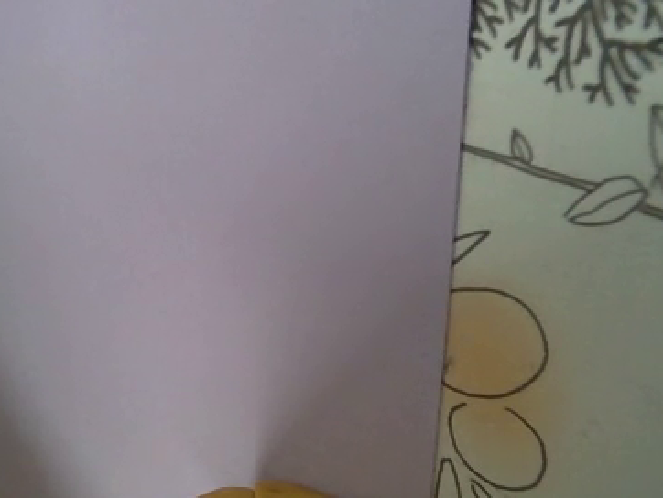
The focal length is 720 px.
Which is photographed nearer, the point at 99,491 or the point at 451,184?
the point at 451,184

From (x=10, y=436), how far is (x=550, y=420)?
10.9 cm

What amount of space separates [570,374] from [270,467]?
4.2cm

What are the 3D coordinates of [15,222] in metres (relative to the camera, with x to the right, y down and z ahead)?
(-0.052, -0.004, 0.113)

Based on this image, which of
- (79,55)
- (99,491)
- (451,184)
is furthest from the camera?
(99,491)

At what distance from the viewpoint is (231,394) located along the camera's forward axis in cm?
9.1

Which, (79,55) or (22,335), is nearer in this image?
(79,55)

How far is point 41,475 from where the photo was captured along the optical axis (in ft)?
0.426

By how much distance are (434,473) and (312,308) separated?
21 millimetres

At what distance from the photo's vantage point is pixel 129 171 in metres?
0.092

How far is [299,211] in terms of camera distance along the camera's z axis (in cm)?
7.7

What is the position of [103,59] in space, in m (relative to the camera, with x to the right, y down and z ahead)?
(-0.029, -0.024, 0.091)

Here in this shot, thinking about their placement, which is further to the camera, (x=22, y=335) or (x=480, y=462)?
(x=22, y=335)

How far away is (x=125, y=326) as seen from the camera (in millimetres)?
101

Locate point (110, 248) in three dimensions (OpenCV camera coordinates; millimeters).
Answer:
(-31, 0, 99)

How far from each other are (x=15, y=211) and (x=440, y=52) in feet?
0.258

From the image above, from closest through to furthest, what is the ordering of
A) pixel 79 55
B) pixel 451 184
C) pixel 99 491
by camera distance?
pixel 451 184 → pixel 79 55 → pixel 99 491

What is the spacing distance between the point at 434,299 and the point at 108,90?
0.051 m

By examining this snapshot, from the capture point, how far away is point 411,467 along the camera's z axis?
0.251 ft

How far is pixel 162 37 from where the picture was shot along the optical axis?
0.273 ft

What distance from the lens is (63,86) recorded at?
0.097 m

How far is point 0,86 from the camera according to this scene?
0.107m
